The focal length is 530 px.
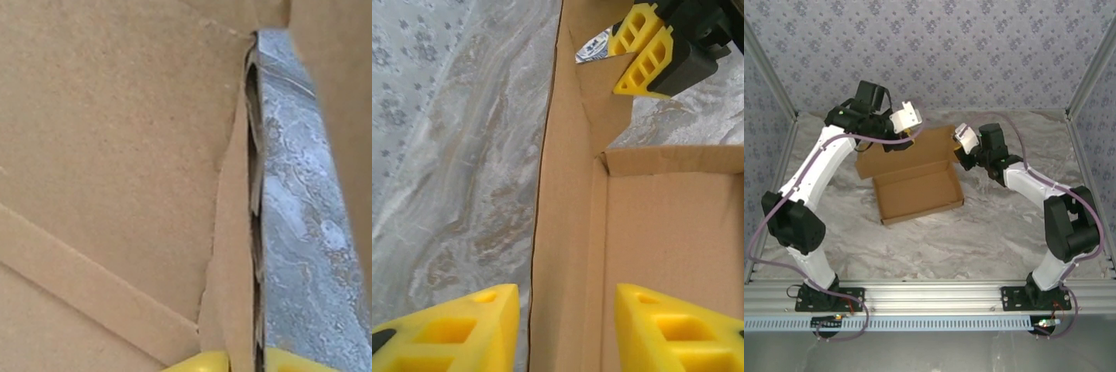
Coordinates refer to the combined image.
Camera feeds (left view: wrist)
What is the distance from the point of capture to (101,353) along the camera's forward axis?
239 millimetres

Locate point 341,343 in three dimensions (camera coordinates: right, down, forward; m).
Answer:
(0.075, 0.076, 0.247)

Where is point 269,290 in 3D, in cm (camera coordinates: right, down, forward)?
(4.2, 5.2, 25.8)

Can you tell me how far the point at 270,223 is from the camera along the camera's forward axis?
277 millimetres

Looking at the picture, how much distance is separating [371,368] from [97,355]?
0.127 metres

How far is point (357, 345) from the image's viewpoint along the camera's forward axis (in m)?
0.247

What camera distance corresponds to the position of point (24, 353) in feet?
0.782

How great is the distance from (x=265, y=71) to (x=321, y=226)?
11.1cm

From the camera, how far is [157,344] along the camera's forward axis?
0.231 m

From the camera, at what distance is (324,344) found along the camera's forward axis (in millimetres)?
247

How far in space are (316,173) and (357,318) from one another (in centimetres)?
8.4

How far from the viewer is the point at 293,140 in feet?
1.001

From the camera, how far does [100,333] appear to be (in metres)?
0.244
